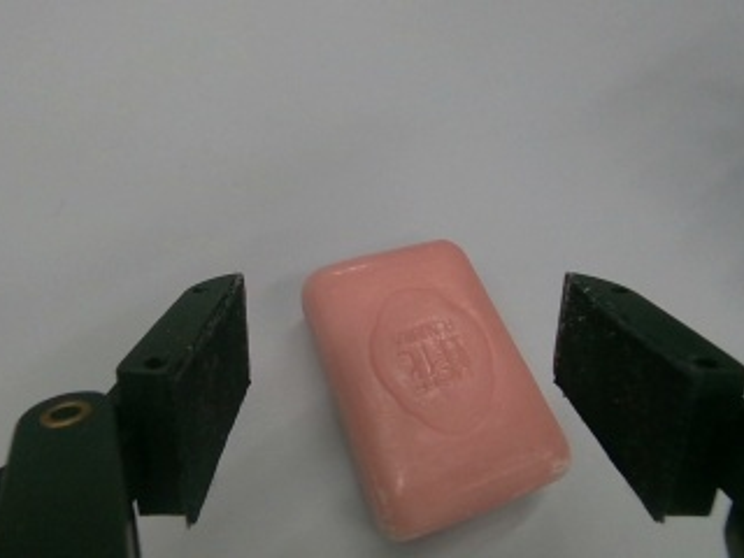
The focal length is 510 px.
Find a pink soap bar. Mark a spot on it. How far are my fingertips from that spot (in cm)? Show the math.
Where the fingertips would meet: at (392, 312), depth ≈ 11.4 cm
Pink soap bar: at (456, 438), depth ≈ 12.4 cm
Ahead = object depth - fingertip depth = 12.4 - 11.4 = 1.0 cm
Right of the fingertips ≈ 1.7 cm
Down from the fingertips ≈ 3.2 cm
Straight-line distance = √(ahead² + right² + down²) = √(1.0² + 1.7² + 3.2²) = 3.8 cm
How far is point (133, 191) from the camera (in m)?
0.194
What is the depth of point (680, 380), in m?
0.069
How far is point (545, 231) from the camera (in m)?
0.198
